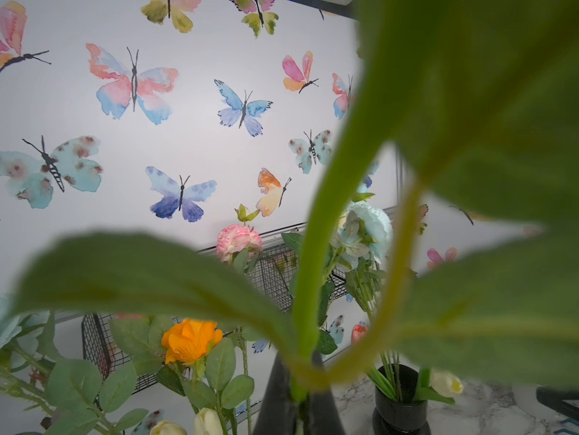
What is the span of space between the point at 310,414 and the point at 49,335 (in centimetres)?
31.1

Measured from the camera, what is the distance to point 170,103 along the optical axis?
0.492 metres

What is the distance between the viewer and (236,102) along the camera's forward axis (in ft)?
1.844

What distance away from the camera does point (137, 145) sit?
1.540 feet

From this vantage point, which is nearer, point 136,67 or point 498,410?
point 136,67

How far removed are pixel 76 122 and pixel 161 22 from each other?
0.771ft

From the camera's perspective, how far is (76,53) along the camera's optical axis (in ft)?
1.356

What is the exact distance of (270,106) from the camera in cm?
60.8

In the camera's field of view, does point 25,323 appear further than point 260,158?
No

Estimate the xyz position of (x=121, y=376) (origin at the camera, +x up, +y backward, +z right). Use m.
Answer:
(-0.153, -0.247, -0.173)

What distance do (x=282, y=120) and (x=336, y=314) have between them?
0.581 metres

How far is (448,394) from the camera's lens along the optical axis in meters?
0.323

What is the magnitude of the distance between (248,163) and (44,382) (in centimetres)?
46.9

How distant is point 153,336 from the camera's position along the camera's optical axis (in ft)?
1.066

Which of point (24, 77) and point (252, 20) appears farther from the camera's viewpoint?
point (252, 20)

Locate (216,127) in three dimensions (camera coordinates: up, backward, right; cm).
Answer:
(18.6, -54.3, -16.3)

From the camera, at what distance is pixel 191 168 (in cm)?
52.5
